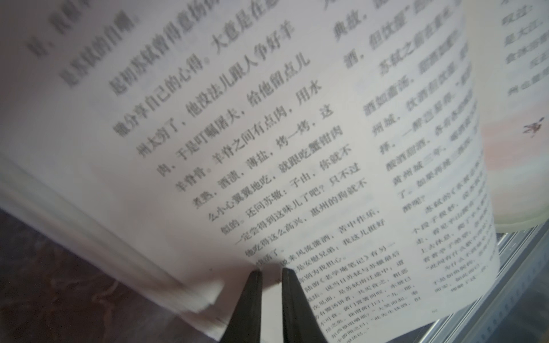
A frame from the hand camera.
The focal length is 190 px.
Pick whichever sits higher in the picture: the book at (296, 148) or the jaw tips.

The book at (296, 148).

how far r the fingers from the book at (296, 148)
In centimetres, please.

Approx. 6.4 centimetres.

